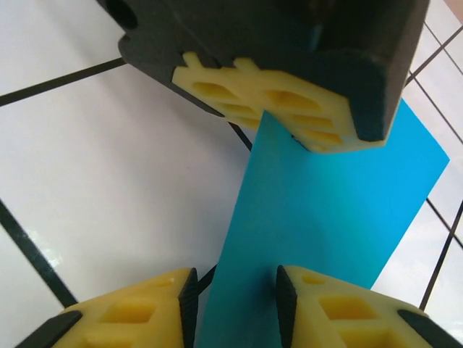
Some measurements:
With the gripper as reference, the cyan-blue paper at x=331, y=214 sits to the right.
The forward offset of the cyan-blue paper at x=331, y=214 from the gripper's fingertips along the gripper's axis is 20mm.
